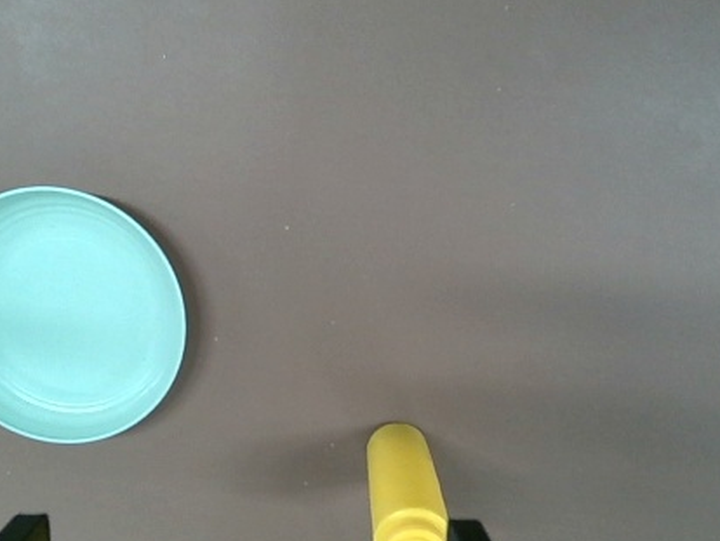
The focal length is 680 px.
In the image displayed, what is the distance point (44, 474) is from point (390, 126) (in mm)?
394

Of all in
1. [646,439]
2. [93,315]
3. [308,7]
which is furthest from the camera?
[646,439]

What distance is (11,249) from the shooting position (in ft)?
1.593

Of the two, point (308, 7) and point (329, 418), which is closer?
point (308, 7)

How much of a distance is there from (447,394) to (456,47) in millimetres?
253

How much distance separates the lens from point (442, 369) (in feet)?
1.701

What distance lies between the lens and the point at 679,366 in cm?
52.2

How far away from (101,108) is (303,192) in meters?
0.159

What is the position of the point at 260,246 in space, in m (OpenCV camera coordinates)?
(-0.075, -0.018, 0.498)

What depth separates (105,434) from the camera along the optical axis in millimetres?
498

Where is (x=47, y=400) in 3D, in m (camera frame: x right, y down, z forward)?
(-0.246, 0.103, 0.508)

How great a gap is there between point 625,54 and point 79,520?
1.811 feet

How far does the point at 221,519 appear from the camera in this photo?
54.1cm

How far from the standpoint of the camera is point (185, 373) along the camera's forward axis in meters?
0.516

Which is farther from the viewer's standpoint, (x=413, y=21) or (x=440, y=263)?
(x=440, y=263)

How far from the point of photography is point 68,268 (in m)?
0.492

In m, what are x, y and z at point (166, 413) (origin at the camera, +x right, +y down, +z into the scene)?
(-0.155, 0.114, 0.522)

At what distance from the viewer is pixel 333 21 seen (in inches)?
18.52

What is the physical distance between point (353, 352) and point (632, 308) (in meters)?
0.207

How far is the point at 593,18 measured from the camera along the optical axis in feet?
1.559

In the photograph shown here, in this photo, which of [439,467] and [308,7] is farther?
[439,467]

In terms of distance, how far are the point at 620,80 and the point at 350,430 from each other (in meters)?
0.320

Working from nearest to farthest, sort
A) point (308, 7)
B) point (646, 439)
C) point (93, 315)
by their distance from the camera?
point (308, 7) → point (93, 315) → point (646, 439)
